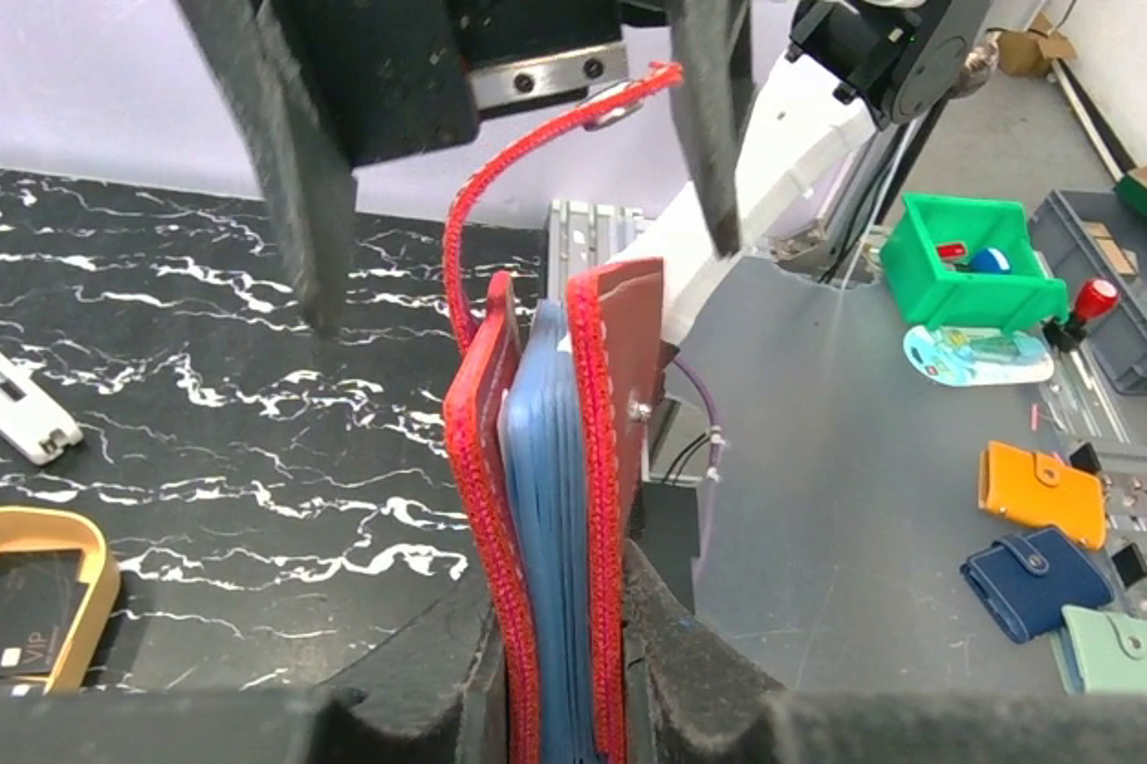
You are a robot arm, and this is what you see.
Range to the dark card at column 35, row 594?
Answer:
The camera is 20.0 inches from the dark card at column 35, row 594.
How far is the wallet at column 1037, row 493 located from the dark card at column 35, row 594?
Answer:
Best guess: 30.9 inches.
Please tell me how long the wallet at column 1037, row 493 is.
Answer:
I'd say 4.5 inches.
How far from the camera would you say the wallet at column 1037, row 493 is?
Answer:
Roughly 27.5 inches from the viewpoint.
